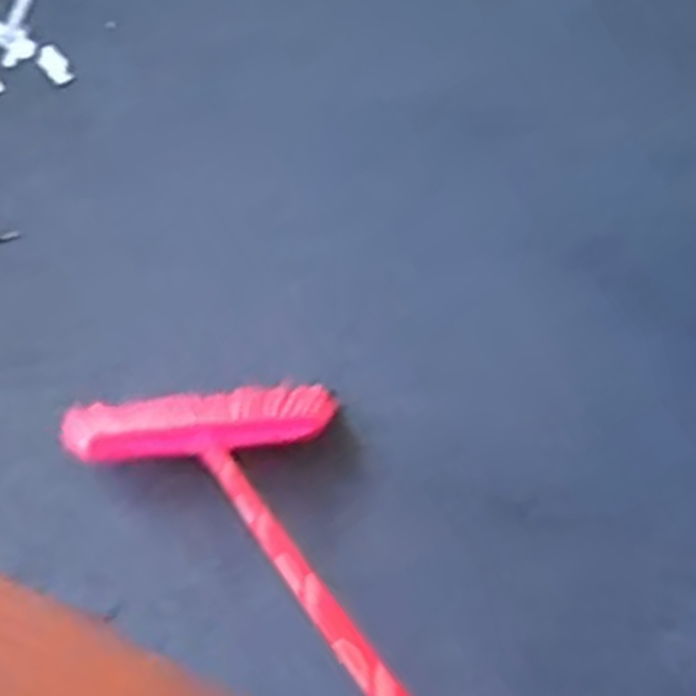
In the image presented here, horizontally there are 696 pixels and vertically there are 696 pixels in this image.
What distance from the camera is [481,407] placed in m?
1.47

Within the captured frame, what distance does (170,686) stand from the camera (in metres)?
1.34

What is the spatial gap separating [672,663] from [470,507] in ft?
1.01

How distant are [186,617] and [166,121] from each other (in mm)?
655

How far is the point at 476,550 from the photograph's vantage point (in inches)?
57.57

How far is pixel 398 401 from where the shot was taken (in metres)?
1.47

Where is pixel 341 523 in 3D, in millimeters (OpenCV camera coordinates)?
(-9, 228, 1460)

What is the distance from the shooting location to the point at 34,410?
1434mm

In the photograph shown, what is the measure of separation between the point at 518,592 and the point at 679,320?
1.351 ft

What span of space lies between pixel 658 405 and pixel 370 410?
37.3 centimetres

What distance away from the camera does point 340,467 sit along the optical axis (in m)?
1.47

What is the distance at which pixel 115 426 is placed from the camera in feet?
4.40

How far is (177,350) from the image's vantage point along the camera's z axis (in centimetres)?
147.9

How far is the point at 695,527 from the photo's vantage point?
1462 millimetres

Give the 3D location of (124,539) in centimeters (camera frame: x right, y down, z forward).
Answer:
(-28.1, 24.2, 139.9)

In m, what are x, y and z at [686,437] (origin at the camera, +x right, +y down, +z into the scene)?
(0.434, 0.115, 1.484)

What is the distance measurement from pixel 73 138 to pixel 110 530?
530 millimetres

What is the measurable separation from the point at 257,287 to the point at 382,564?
0.39m
